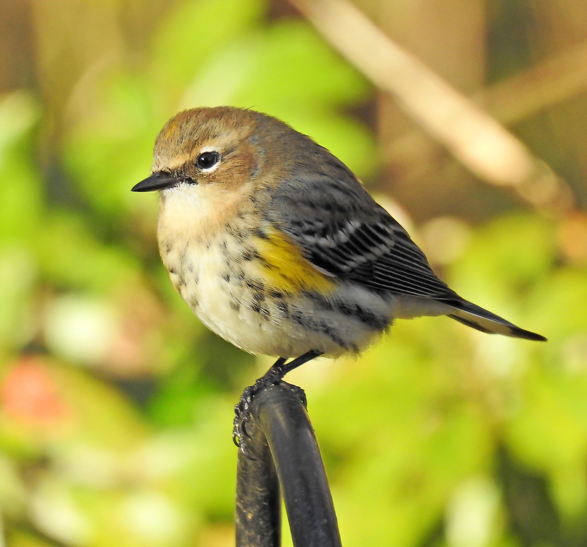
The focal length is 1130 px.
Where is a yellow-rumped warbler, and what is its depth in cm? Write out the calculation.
Position in the image: (285, 245)
Edge pixels: (156, 156), (543, 339)
Apparent size = √((543 − 156)² + (339 − 156)²) = 428 px
Physical size ≈ 12.0 cm
Depth = focal length × physical size ÷ apparent size = 1130 × 12.0 ÷ 428 = 31.7 cm
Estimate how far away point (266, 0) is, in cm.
41.1
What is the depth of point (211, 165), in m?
0.317
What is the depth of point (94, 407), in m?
0.383
